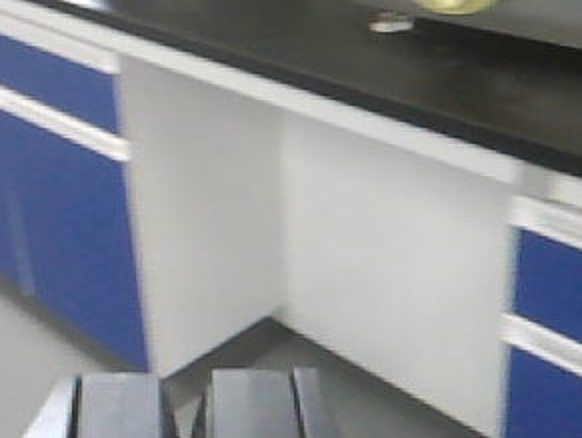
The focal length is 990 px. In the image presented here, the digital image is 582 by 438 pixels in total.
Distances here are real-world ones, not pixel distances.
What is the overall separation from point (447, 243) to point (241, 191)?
0.353 m

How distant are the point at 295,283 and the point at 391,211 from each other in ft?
1.041

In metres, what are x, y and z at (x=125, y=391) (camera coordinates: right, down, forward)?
(-0.019, 0.019, 0.109)

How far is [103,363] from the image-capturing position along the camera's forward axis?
1835 millimetres

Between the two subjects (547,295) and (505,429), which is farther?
(505,429)

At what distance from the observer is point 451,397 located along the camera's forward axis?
65.76 inches

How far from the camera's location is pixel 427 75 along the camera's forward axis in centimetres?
106.8

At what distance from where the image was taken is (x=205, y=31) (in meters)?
1.230

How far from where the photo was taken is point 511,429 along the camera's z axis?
1.092m

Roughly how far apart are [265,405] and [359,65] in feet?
3.336

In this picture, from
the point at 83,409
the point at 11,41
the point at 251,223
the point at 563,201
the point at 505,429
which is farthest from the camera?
the point at 251,223

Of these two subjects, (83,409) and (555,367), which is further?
(555,367)

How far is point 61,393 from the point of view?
0.110 meters

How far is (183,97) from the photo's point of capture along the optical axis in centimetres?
148.7

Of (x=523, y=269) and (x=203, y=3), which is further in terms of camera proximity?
(x=203, y=3)

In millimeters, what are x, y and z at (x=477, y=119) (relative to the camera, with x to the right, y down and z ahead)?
(176, -96, 967)

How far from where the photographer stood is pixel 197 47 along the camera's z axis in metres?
1.206

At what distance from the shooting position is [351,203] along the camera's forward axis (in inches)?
64.73

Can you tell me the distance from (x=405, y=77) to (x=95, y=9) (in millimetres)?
491

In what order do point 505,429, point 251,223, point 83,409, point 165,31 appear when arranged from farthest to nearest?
1. point 251,223
2. point 165,31
3. point 505,429
4. point 83,409

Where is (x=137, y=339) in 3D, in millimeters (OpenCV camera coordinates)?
(-261, 204, 1659)

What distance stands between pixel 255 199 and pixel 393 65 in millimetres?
642

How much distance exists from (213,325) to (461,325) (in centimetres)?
42.2
